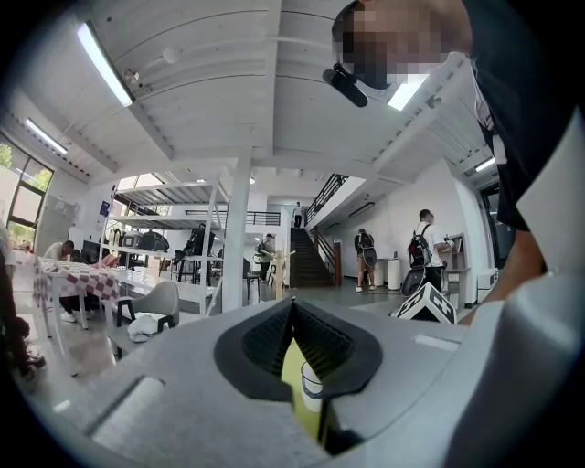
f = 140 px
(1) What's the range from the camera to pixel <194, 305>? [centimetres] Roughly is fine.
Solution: About 180cm
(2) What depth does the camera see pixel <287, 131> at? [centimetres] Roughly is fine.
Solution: About 196cm
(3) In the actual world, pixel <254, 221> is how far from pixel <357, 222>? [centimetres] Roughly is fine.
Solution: About 548cm
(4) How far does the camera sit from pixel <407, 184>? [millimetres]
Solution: About 2833mm
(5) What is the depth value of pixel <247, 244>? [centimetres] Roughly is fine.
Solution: About 817cm
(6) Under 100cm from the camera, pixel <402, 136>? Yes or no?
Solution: No
